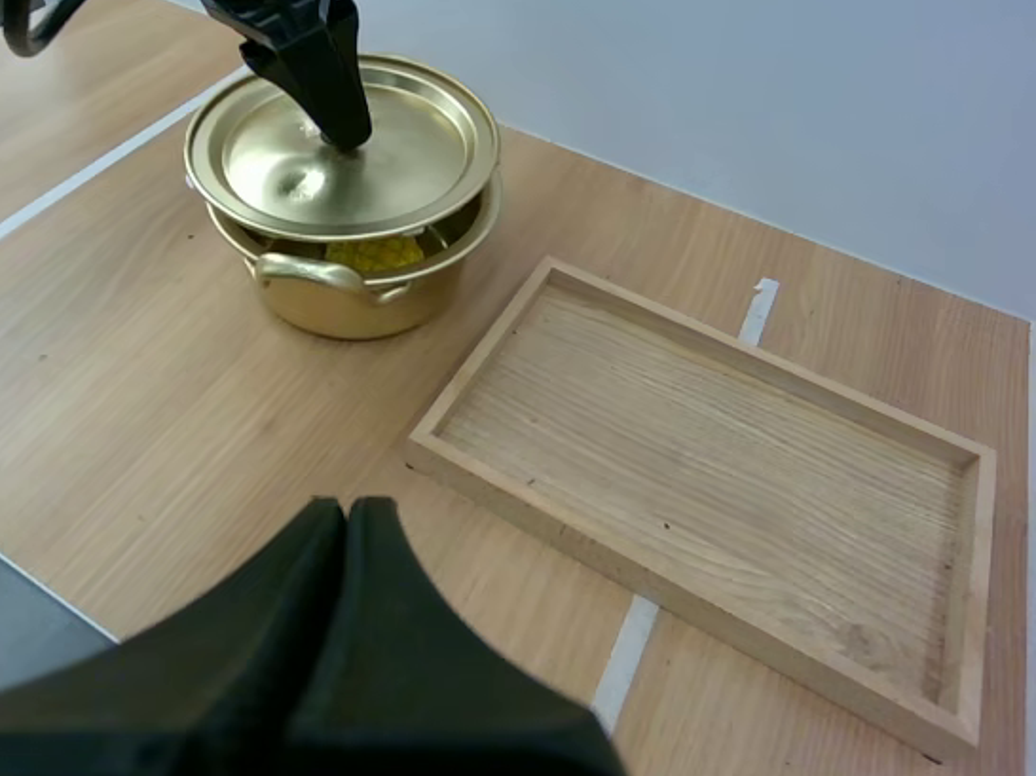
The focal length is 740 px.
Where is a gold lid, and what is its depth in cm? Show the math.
Location: (262, 164)
Opposite edges: (191, 179), (494, 124)
Span in pixels = sqrt((494 - 191)^2 + (179 - 124)^2) = 308 px
Actual span ≈ 16.6 cm
Distance from the camera = focal length * actual span / span in pixels = 740 * 16.6 / 308 = 39.9 cm
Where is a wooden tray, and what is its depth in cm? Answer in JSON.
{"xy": [811, 522], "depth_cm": 35.8}
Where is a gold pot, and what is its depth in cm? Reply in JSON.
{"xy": [388, 295], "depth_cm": 37.8}
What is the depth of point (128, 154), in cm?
53.1
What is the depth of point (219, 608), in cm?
7.7
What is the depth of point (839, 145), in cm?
46.6
